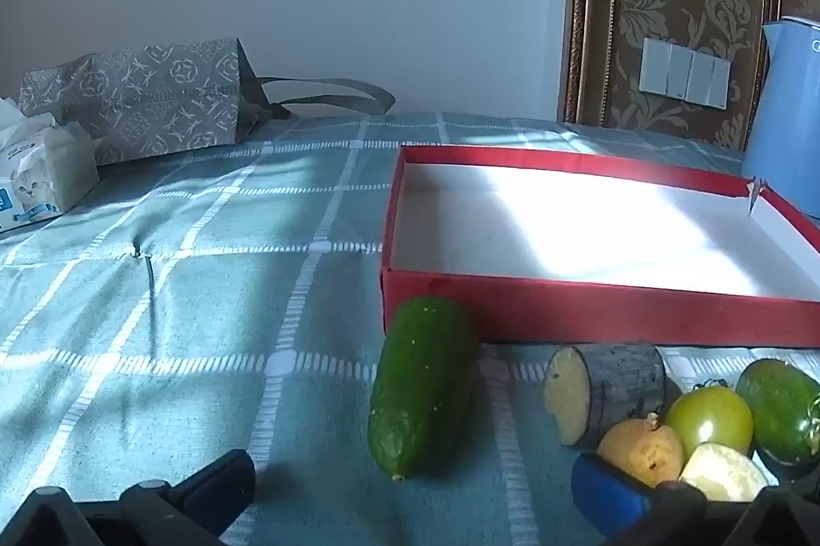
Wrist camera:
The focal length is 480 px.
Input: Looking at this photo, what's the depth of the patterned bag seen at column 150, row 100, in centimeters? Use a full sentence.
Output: Relative to the camera, the patterned bag seen at column 150, row 100 sits at a depth of 41.1 cm.
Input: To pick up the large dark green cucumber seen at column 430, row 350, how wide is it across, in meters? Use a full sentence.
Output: The large dark green cucumber seen at column 430, row 350 is roughly 0.032 m across.
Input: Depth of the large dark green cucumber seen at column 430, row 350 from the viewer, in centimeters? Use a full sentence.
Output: The large dark green cucumber seen at column 430, row 350 sits 16.0 cm from the camera.
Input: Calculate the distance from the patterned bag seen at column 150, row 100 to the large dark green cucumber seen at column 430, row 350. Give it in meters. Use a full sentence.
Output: The Euclidean distance from the patterned bag seen at column 150, row 100 to the large dark green cucumber seen at column 430, row 350 measures 0.459 m.
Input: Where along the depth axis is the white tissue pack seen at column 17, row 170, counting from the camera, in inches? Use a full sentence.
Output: The distance from the camera to the white tissue pack seen at column 17, row 170 is 11.8 in.
